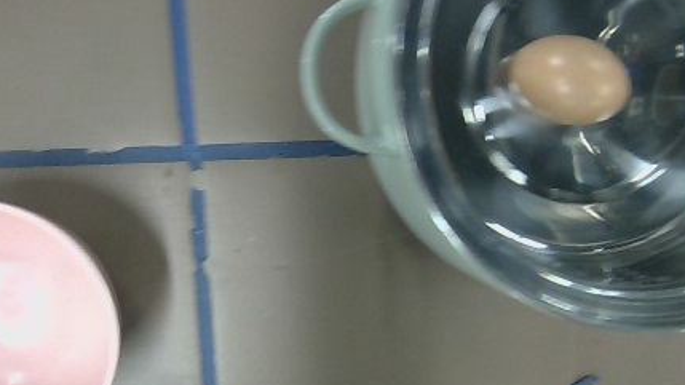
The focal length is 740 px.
Before I do anything, I need to know how wide the egg at (574, 82) is. Reply in plain English.
That'd be about 2.3 in.
